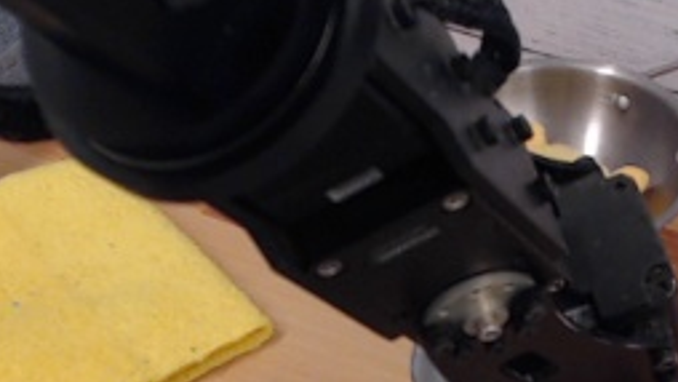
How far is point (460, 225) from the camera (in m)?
0.241
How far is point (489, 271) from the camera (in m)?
0.256
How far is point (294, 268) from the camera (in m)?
0.237
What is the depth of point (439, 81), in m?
0.229
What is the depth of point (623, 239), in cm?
30.2
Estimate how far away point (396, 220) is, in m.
0.235
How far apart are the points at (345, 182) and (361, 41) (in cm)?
4.0
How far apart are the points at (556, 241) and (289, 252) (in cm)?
4.4
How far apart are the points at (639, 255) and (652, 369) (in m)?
0.022
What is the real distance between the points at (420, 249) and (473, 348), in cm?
2.9
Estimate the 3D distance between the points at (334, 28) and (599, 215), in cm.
11.7
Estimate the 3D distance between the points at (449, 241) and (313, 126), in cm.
5.1
